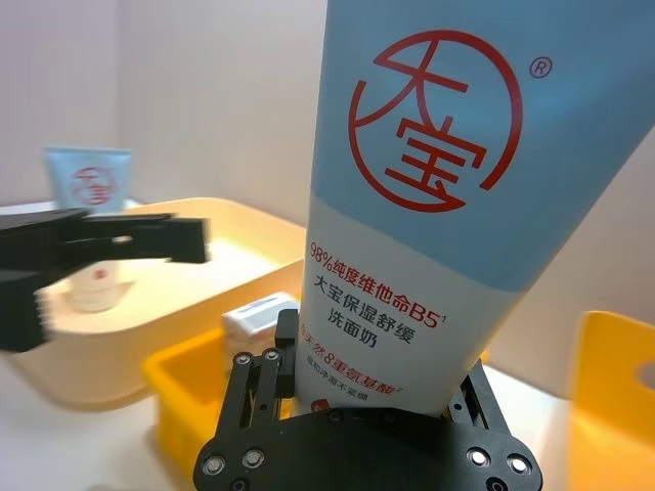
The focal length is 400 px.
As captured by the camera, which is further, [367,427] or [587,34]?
[367,427]

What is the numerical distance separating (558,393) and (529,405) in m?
0.044

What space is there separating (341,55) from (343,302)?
0.202 feet

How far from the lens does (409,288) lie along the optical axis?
9.8 cm

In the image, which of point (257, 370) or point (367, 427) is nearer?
point (367, 427)

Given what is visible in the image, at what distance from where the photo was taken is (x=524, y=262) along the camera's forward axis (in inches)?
3.44

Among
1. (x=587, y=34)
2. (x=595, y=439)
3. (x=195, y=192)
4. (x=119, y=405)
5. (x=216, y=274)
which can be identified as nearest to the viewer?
(x=587, y=34)

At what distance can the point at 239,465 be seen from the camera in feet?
0.351

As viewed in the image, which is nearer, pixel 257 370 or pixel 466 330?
pixel 466 330

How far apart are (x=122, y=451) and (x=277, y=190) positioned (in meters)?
0.394

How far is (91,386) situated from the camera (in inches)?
12.27

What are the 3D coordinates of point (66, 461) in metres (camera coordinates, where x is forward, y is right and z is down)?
(0.279, -0.184, 0.152)

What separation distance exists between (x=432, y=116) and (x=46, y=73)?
2.621 ft

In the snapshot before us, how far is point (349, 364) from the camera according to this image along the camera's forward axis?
0.118m

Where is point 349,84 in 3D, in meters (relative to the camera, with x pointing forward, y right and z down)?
(0.087, 0.004, -0.035)

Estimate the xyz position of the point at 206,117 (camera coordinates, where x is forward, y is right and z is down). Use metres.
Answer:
(0.651, -0.200, -0.208)

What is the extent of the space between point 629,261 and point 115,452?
0.468 meters

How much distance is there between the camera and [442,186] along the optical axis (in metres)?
0.084

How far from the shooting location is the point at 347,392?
0.124 metres

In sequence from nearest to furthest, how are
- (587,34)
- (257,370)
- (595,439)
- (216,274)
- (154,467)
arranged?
(587,34), (257,370), (154,467), (595,439), (216,274)

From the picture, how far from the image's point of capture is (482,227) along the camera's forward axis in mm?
85

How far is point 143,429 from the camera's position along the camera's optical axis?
0.313m

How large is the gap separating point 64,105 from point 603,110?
84.4cm
